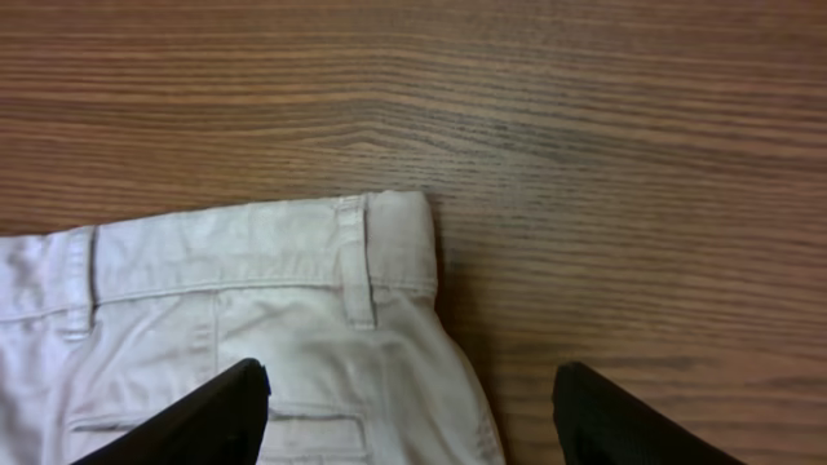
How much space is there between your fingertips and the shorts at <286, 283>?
approx. 5 in
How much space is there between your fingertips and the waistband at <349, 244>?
approx. 4 in
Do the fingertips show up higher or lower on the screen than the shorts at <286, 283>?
lower
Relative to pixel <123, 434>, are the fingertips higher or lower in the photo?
higher
